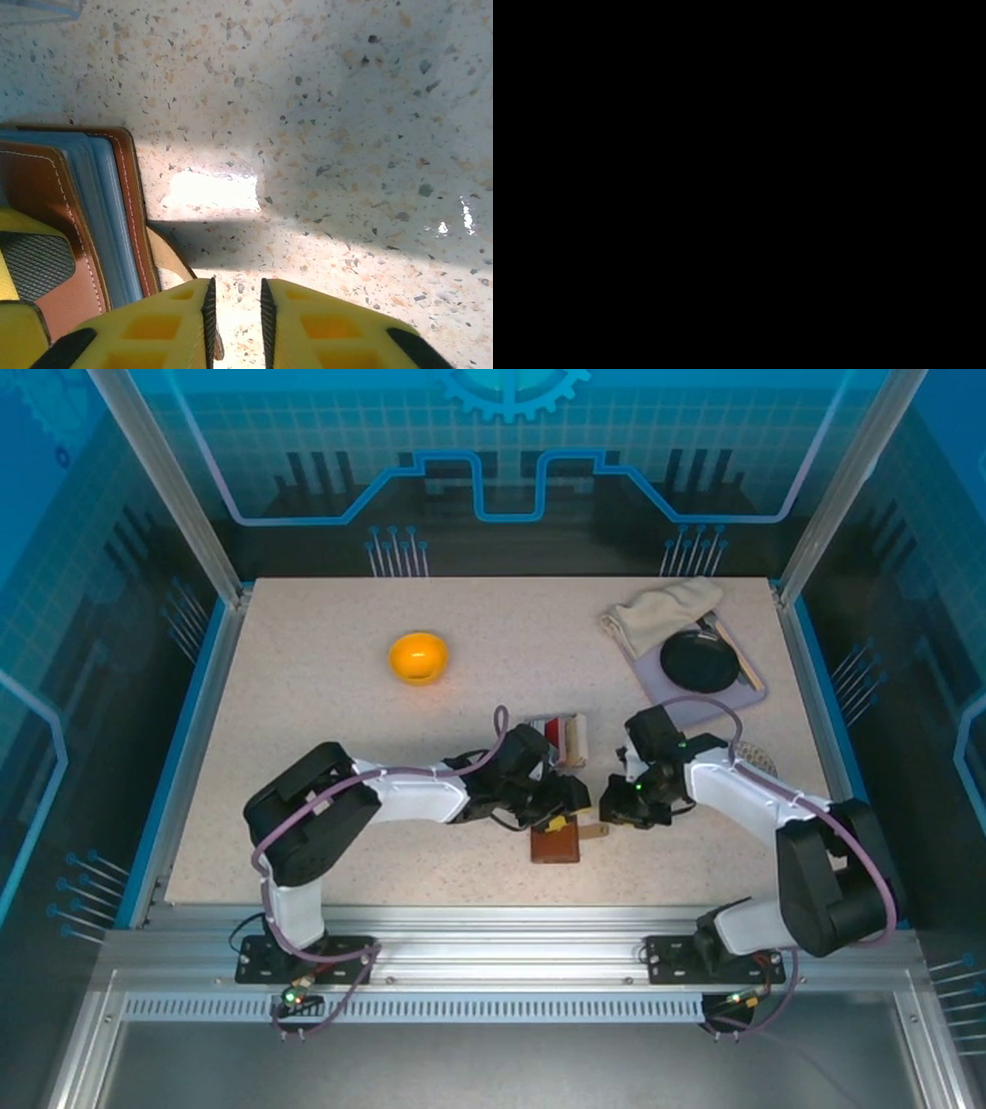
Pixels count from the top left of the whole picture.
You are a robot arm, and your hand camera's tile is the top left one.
What left/right and up/down correction puts the card holder near (93, 212) dead ahead of the jaws? (in cm) Tell me briefly.
=> That's 5.2 centimetres left and 0.9 centimetres up.
Tool tip moves 4 centimetres along its heading. Still short of the card holder near (93, 212) afterwards?
=> no
